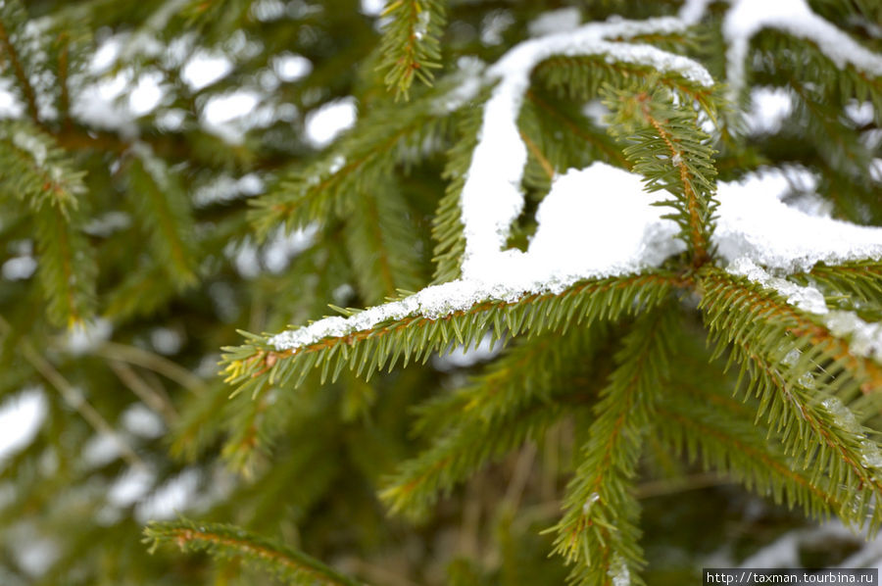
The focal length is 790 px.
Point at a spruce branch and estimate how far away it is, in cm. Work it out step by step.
Position in the image: (438, 330)
Edges: (226, 373), (681, 283)
Apparent size = √((681 - 226)² + (373 - 283)²) = 464 px
Physical size ≈ 15.0 cm
Distance from the camera = focal length × physical size / apparent size = 790 × 15.0 / 464 = 25.5 cm
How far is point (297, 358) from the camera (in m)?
0.249
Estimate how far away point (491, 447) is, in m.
0.362
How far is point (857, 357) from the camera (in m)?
0.204
